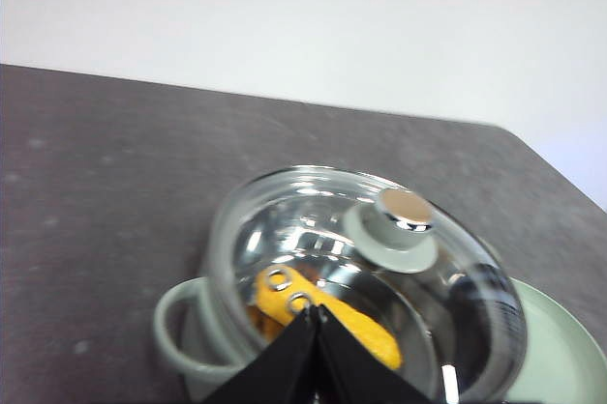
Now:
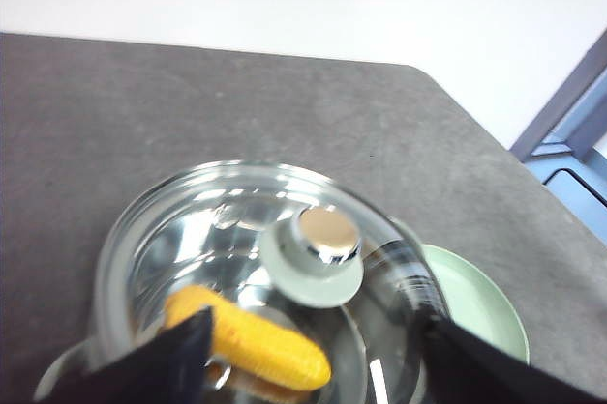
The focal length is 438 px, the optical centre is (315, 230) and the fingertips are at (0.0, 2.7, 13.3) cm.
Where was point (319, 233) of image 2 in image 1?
[398, 210]
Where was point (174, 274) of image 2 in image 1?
[267, 261]
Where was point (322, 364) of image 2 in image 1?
[393, 348]
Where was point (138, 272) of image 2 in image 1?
[240, 248]
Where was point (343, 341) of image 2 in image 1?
[412, 335]
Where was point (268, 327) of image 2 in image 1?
[343, 306]
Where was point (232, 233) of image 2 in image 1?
[319, 235]
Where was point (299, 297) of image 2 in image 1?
[378, 261]
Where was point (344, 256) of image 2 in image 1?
[418, 226]
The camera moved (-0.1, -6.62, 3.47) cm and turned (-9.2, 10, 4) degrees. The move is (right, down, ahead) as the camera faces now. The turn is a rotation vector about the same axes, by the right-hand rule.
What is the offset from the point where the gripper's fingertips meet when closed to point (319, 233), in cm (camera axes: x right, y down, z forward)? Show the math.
Match in image 1: (398, 210)
Lens distortion: small
With the camera's turn undone = (398, 210) rotated by (9.2, -10, -4) degrees = (317, 136)
Disparity in y = 136 - 233 = -97 px
Pixels from centre = 136 - 230 = -94 px
Depth = (focal length * move down - pixels from centre * move ahead) / disparity = (438 * (-6.62) - (-94) * 3.47) / (-97) = (-2899.56 - (-326.18)) / (-97) = -2573.38 / (-97) = 26.5 cm
Right of the camera = (x - centre x) * depth / focal length = (319 - 315) * 26.5 / 438 = 0.2 cm
Down from the camera = (y - centre y) * depth / focal length = (233 - 230) * 26.5 / 438 = 0.2 cm
From the fingertips = (right, down, depth) - fingertips = (0.2, 0.2, 26.5) - (0.0, 2.7, 13.3) = (0.2, -2.5, 13.2) cm
Is that point where the fingertips would close? no
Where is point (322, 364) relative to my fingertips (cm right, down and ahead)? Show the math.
Match in image 1: (393, 348)
Lens distortion: small
With the camera's turn undone = (393, 348) rotated by (9.2, -10, -4) degrees = (320, 271)
Disparity in y = 271 - 364 = -93 px
Pixels from centre = 271 - 230 = 41 px
Depth = (focal length * move down - pixels from centre * move ahead) / disparity = (438 * (-6.62) - 41 * 3.47) / (-93) = (-2899.56 - 142.27) / (-93) = -3041.83 / (-93) = 32.7 cm
Right of the camera = (x - centre x) * depth / focal length = (322 - 315) * 32.7 / 438 = 0.5 cm
Down from the camera = (y - centre y) * depth / focal length = (364 - 230) * 32.7 / 438 = 10.0 cm
From the fingertips = (right, down, depth) - fingertips = (0.5, 10.0, 32.7) - (0.0, 2.7, 13.3) = (0.5, 7.3, 19.4) cm
Is that point where the fingertips would close? no
